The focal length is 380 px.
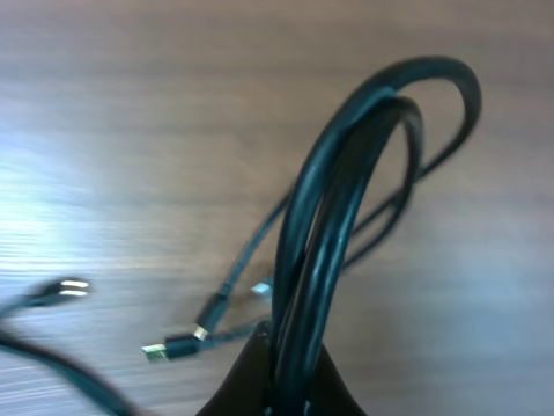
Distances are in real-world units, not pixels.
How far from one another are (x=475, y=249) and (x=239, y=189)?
0.194 m

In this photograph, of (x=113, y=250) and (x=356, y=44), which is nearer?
(x=113, y=250)

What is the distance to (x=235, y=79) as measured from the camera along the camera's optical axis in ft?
0.938

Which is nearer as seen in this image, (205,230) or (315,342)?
(315,342)

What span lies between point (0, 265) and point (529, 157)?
411 millimetres

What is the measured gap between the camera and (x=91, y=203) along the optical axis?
26.0 centimetres

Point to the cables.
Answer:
[330,245]

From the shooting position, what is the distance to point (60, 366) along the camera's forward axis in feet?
0.802

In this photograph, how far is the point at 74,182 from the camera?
0.854ft

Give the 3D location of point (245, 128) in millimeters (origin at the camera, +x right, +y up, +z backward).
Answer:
(-23, 60, -282)

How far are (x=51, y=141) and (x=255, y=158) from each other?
141 millimetres

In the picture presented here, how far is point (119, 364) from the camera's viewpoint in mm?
250

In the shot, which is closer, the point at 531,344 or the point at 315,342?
the point at 315,342

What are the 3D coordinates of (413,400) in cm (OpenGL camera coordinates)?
(10.2, -14.3, -27.4)

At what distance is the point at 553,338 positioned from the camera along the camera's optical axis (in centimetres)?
29.6

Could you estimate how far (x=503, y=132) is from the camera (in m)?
0.314

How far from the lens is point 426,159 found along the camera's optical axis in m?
0.300

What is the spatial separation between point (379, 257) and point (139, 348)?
0.182m
